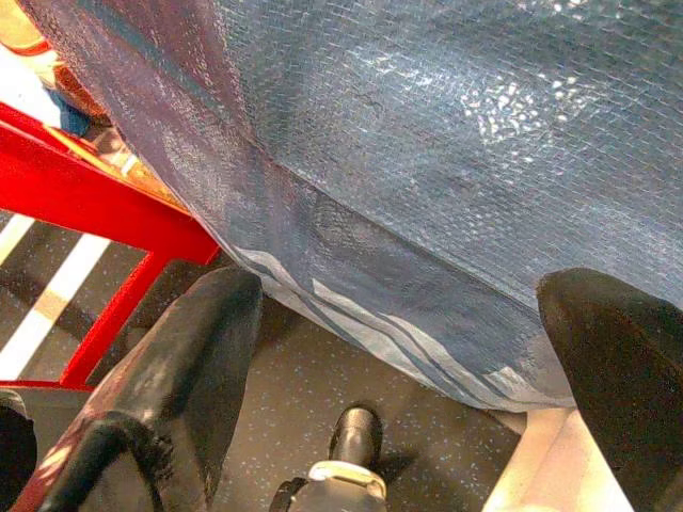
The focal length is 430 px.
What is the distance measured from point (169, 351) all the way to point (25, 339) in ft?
2.93

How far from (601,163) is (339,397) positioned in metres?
0.61

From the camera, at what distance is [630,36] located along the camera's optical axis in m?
0.08

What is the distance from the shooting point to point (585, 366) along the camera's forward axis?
3.30 inches

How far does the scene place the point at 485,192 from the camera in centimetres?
13.2

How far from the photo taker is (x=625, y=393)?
72mm

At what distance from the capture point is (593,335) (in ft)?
0.26

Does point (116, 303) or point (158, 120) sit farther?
point (116, 303)

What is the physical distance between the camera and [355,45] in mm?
113

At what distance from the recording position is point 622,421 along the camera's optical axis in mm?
74

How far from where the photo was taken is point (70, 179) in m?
0.43

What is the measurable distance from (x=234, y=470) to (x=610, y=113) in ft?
2.33

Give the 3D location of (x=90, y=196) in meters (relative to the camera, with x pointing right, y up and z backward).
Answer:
(-0.268, 0.057, -0.459)

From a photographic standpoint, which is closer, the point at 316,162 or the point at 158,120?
the point at 316,162

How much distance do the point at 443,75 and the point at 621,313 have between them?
69mm

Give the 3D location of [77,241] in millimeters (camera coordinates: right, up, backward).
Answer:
(-479, 16, -781)

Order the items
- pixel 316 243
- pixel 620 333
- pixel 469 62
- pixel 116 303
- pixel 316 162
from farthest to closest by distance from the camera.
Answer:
pixel 116 303, pixel 316 243, pixel 316 162, pixel 469 62, pixel 620 333

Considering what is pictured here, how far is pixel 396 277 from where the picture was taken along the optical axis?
0.22m

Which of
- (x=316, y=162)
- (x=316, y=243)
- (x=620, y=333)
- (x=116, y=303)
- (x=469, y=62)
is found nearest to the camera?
(x=620, y=333)

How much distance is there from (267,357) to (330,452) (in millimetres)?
170

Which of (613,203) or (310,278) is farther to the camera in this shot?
(310,278)

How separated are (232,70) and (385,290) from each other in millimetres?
140

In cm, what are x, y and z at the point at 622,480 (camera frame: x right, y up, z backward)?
(4.8, -4.0, -7.4)
